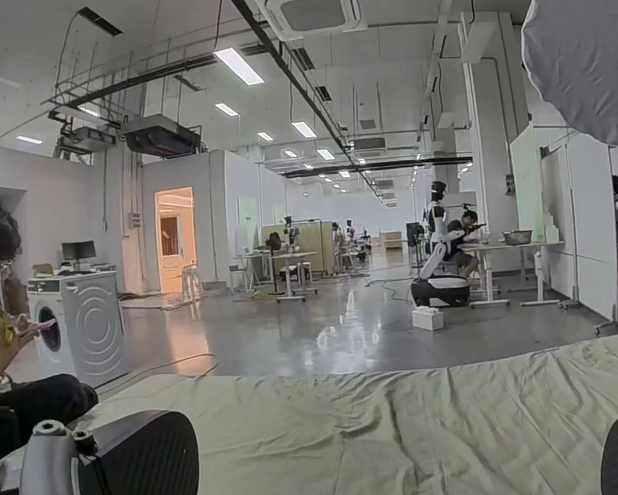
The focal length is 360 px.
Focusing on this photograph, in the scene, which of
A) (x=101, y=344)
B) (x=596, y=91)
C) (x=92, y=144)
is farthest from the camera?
(x=92, y=144)

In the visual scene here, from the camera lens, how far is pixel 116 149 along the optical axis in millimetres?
7481

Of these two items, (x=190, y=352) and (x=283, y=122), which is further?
(x=283, y=122)

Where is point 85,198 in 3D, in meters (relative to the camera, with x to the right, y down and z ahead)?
(-4.989, -0.995, 7.106)

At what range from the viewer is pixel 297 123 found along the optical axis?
7845 mm

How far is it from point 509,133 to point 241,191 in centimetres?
556.1

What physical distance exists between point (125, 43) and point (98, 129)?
74.64 inches

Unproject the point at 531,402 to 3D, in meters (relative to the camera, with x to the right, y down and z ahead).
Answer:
(0.582, 0.439, 0.796)

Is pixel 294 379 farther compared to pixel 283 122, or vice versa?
pixel 283 122

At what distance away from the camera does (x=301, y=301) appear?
5.812 m

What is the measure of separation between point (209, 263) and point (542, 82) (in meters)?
7.142

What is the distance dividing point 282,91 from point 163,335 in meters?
5.588

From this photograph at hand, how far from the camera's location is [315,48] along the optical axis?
7.231m

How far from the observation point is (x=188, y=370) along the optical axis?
298.1cm

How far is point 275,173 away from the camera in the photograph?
26.140 ft

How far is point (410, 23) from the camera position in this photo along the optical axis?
6112 millimetres

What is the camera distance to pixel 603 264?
2412mm

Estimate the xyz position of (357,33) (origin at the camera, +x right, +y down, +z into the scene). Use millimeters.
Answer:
(791, -4411, 6592)

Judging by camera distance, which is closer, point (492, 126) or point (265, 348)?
point (265, 348)

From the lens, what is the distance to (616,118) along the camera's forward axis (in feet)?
3.294

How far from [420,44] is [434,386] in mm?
7499

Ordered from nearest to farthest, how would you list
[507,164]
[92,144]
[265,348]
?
[265,348] → [507,164] → [92,144]

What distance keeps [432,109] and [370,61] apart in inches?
70.61
